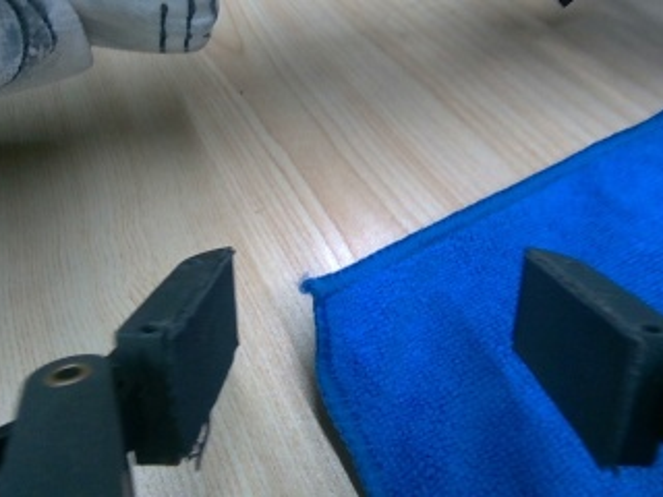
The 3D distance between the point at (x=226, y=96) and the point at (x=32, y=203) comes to 8.4 cm.
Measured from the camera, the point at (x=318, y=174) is 16.4 cm away.
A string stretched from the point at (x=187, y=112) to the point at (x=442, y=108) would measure 10.4 cm.
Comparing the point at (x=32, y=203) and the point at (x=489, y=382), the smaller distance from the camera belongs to the point at (x=489, y=382).
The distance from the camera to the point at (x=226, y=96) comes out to 19.0 cm.
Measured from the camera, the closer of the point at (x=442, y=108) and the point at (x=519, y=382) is the point at (x=519, y=382).
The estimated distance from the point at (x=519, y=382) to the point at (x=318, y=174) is 9.4 cm.
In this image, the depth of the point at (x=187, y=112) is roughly 18.6 cm.
